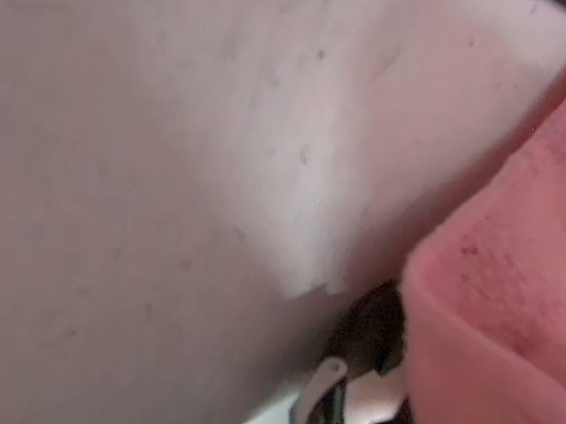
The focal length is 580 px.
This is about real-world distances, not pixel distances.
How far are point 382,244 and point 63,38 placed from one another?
7.3 cm

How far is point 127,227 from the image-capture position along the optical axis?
61mm

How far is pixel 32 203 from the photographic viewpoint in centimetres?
5.2

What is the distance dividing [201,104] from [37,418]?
0.039m

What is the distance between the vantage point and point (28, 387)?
0.211ft

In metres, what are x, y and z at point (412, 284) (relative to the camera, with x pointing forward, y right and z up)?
(0.101, 0.023, -0.012)

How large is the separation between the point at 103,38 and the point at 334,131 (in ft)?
0.120

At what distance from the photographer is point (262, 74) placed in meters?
0.061

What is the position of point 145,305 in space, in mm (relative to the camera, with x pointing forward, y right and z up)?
(70, -16, -10)

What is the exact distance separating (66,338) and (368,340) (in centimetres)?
6.4

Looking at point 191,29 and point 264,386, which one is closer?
point 191,29

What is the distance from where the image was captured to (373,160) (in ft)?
0.286

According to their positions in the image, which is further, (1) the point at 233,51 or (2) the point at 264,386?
(2) the point at 264,386

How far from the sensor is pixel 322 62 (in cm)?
6.7

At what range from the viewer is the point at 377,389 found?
113 millimetres

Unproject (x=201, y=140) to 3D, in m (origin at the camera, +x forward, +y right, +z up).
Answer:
(0.061, -0.009, 0.007)

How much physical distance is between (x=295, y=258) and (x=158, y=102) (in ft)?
0.129

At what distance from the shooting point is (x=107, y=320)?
2.64 inches

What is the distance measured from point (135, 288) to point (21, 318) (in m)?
0.013

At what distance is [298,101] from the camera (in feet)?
0.223

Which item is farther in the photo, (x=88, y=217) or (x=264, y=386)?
(x=264, y=386)
